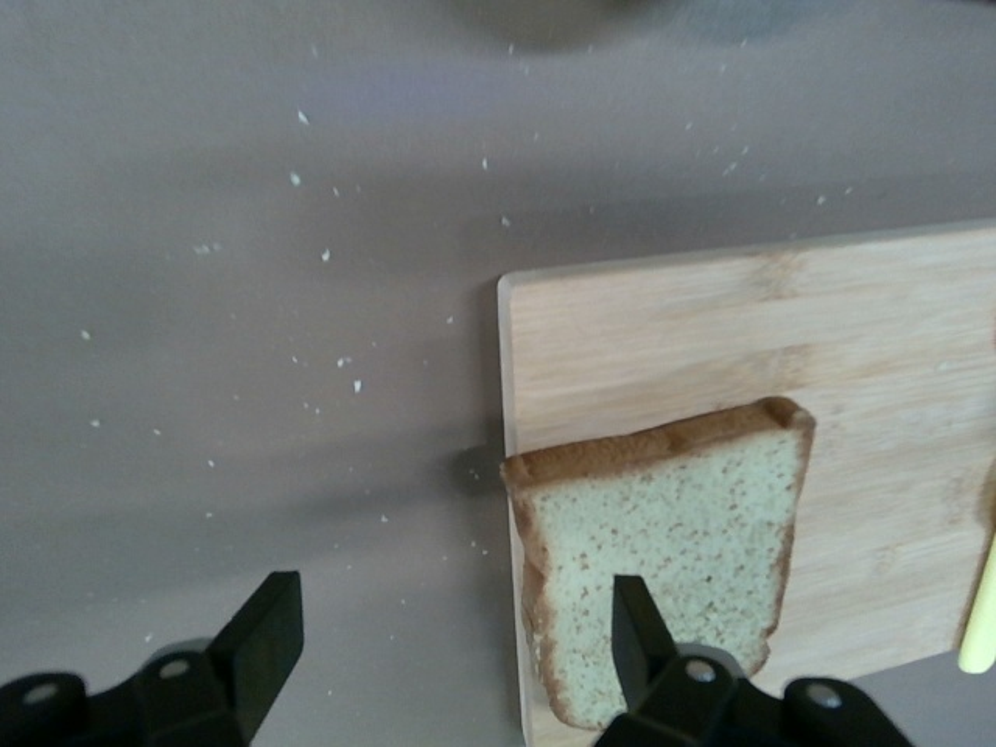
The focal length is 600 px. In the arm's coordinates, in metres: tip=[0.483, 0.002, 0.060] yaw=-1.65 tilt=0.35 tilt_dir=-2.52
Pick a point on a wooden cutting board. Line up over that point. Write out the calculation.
Wooden cutting board: at (872, 406)
Going straight down, the gripper lands at: (430, 473)
Gap right in the image ≈ 0.179 m
Gap up in the image ≈ 0.013 m
Image right, in the arm's axes = (cos(yaw), sin(yaw)) = (cos(-1.65), sin(-1.65)) = (-0.079, -0.997)
Image up, in the arm's axes = (-sin(yaw), cos(yaw)) = (0.997, -0.079)
Move = gap right × image right + gap up × image up = 0.179 × (-0.079, -0.997) + 0.013 × (0.997, -0.079) = (-0.001, -0.179) m
Target = tip + move = (0.483, 0.002) + (-0.001, -0.179) = (0.482, -0.177) m
Distance to move = √((-0.001)² + (-0.179)²) = 0.179 m
Lined up before moving (within 0.02 m)? 0.179 ≥ 0.02, so no
